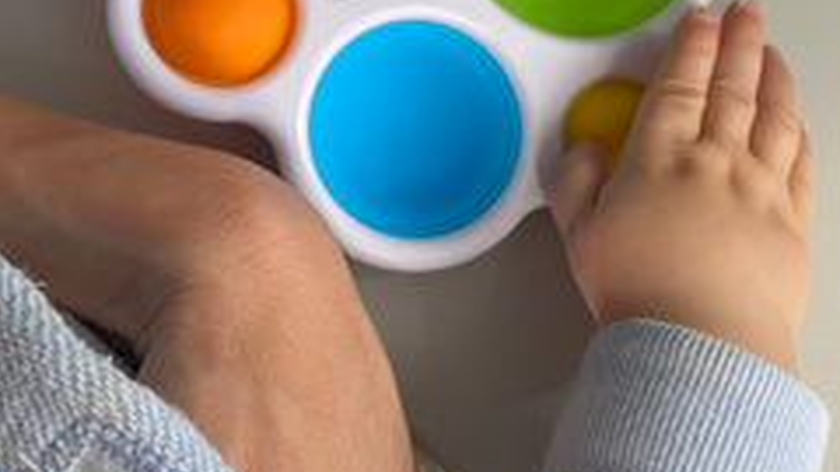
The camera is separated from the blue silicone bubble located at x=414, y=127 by 51.5 cm.
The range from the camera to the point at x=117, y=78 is 53.1 cm.
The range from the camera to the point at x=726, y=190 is 49.6 cm.
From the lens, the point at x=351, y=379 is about 48.9 cm away.
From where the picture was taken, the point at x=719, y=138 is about 49.8 cm away.
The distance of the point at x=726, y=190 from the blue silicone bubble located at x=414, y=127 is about 6.7 cm.
